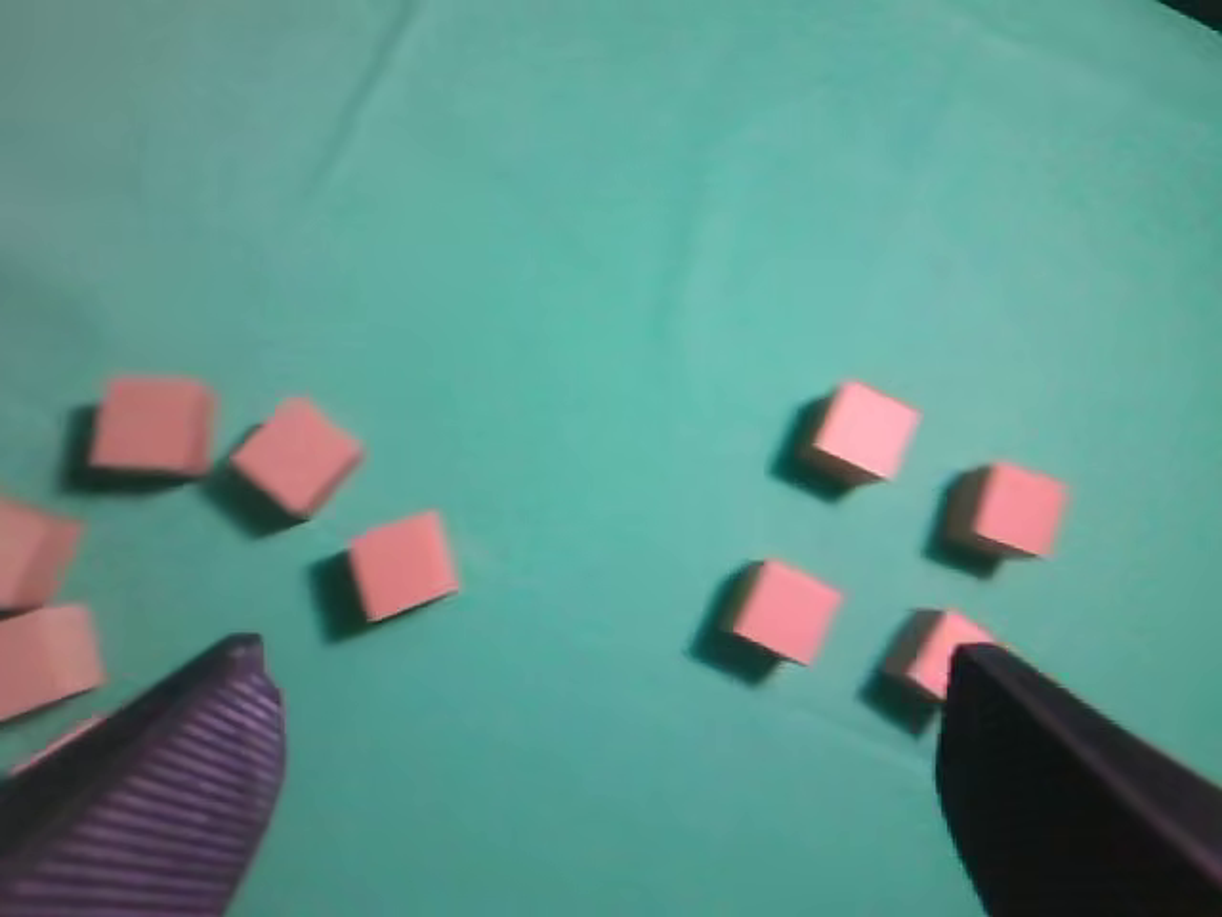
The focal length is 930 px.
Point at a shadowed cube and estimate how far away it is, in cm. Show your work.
Pixel: (867, 428)
Edge pixels: (839, 480), (883, 393)
Size in the image = √((883 - 839)² + (480 - 393)²) = 97 px
Real size ≈ 3.9 cm
Distance = focal length × real size / size in the image = 930 × 3.9 / 97 = 37.4 cm
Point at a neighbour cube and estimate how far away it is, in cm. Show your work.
Pixel: (787, 610)
Edge pixels: (745, 591), (825, 631)
Size in the image = √((825 - 745)² + (631 - 591)²) = 89 px
Real size ≈ 3.2 cm
Distance = focal length × real size / size in the image = 930 × 3.2 / 89 = 33.4 cm
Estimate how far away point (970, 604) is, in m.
0.38
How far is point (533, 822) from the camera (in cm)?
34.5
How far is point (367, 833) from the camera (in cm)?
33.8
